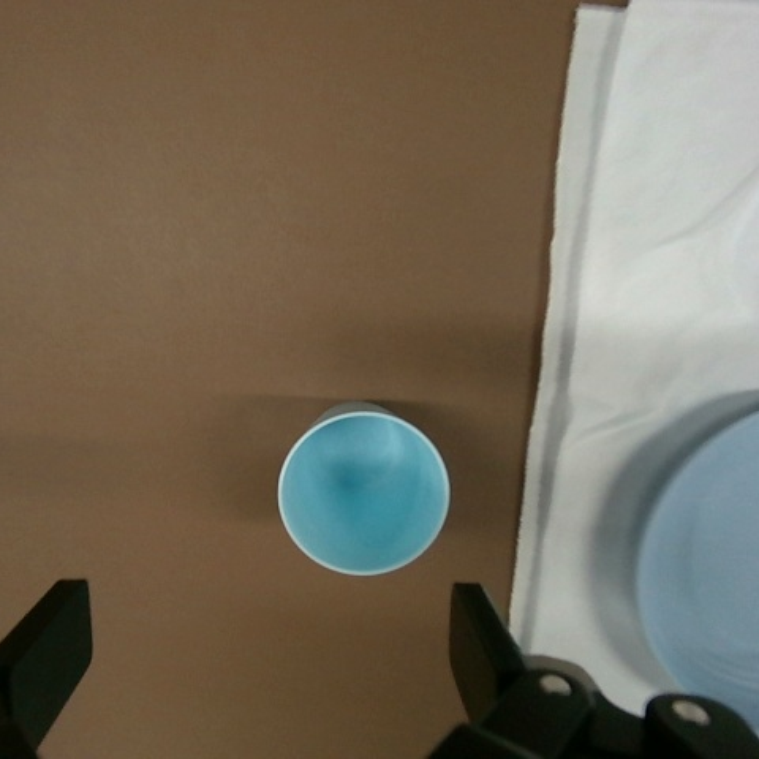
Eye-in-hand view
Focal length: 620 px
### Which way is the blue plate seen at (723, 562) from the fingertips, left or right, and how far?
24.8 centimetres to the right.

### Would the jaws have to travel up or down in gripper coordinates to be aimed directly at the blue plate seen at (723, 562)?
Down.

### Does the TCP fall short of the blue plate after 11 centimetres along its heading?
Yes.

